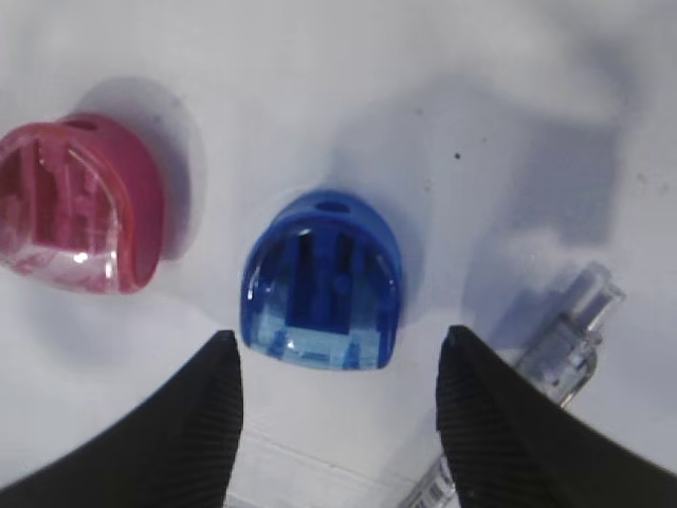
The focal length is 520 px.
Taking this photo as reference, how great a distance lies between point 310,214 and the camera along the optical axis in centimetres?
11.1

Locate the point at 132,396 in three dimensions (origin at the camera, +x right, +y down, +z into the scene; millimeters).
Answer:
(-61, 48, 153)

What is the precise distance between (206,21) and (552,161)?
8.2cm

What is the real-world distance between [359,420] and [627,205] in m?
0.088

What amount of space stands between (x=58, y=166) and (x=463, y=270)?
0.309 feet

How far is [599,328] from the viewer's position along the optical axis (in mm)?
125

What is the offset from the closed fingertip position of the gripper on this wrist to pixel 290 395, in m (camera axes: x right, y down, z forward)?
(-0.013, 0.020, 0.025)

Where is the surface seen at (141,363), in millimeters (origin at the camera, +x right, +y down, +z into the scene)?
(-57, 37, 149)

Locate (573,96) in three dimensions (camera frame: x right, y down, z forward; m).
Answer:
(0.049, -0.029, 0.111)

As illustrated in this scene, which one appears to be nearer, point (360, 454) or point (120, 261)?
point (120, 261)

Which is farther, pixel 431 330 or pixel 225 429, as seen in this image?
pixel 431 330

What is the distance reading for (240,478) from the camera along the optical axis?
0.519ft

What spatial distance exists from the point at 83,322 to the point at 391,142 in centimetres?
10.0

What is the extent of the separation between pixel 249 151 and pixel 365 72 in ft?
0.108

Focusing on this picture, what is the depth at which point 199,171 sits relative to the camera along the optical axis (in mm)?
127

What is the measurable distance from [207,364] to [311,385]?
0.052m

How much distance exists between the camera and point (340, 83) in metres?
0.116

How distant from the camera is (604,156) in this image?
0.114 meters

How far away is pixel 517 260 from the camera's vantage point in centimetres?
12.4

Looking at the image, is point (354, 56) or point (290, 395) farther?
point (290, 395)

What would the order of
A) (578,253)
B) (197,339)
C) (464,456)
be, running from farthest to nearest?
(197,339) > (578,253) > (464,456)

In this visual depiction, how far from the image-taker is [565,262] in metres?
0.123

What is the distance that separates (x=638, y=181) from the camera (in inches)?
4.52

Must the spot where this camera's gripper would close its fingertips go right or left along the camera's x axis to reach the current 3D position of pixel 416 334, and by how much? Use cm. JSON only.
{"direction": "right", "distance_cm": 2.1}

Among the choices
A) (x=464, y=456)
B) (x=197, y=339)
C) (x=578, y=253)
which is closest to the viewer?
(x=464, y=456)

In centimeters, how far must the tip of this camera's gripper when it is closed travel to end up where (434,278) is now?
2.9

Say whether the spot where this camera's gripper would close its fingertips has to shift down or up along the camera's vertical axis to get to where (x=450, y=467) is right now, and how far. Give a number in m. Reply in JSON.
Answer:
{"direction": "down", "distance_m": 0.024}
